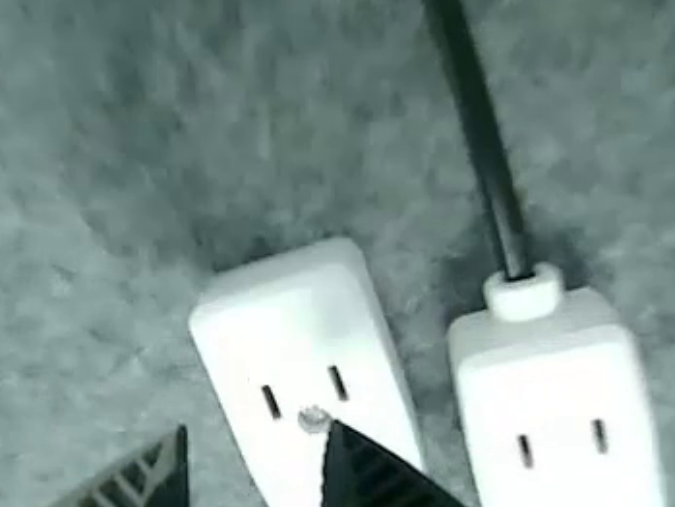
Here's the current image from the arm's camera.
1. please estimate depth for the point at [88, 405]
1. 9 centimeters
2. 17 centimeters
2. 17 centimeters
2. Find the distance between the point at [176, 111] and the camera.
1. 15 centimeters
2. 9 centimeters
1. 15 centimeters
3. Checking: how far is the point at [91, 161] from the point at [588, 266]?
1. 2 centimeters
2. 4 centimeters
3. 9 centimeters
3. 9 centimeters
4. Tell me the distance from the viewpoint to the point at [588, 266].
1. 26 centimeters
2. 9 centimeters
3. 6 centimeters
4. 16 centimeters
4. 16 centimeters
5. Depth of the point at [354, 109] from the viewer?
1. 7 centimeters
2. 58 centimeters
3. 29 centimeters
4. 15 centimeters
4. 15 centimeters
6. please estimate depth for the point at [414, 169]
1. 15 centimeters
2. 63 centimeters
3. 128 centimeters
4. 31 centimeters
1. 15 centimeters
7. Distance of the point at [354, 109] relative to the point at [88, 405]?
1. 8 centimeters
2. 12 centimeters
1. 8 centimeters
